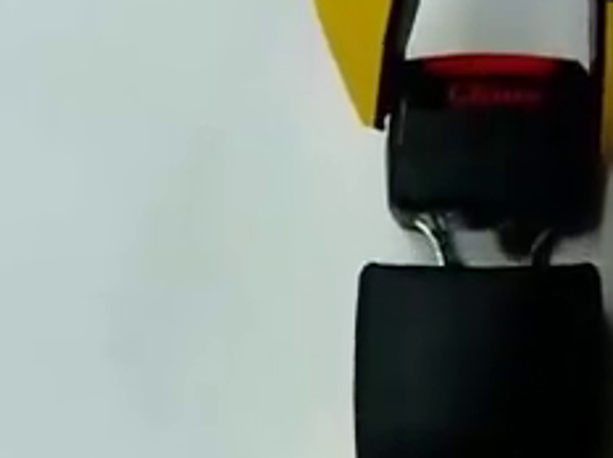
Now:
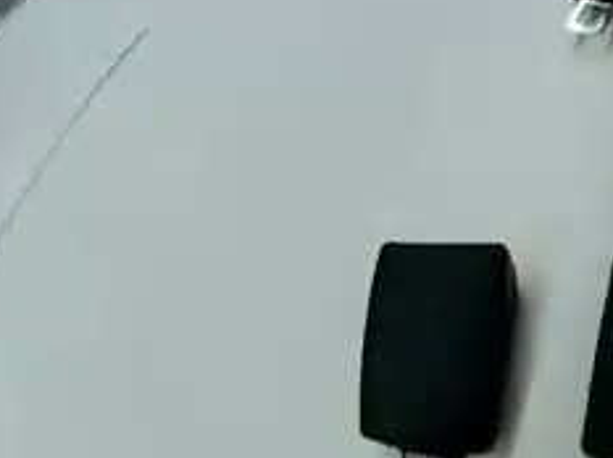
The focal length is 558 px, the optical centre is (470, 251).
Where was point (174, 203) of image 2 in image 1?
out of view
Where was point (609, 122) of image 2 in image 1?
hidden
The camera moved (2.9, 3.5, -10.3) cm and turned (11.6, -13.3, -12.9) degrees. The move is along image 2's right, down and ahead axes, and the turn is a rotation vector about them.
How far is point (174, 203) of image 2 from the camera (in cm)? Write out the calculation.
Same point in image 1: out of view, so can't triangulate
Depth by eye ≈ 29.5 cm
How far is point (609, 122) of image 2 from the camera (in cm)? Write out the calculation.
Same point in image 1: hidden, so can't triangulate
Depth by eye ≈ 26.5 cm
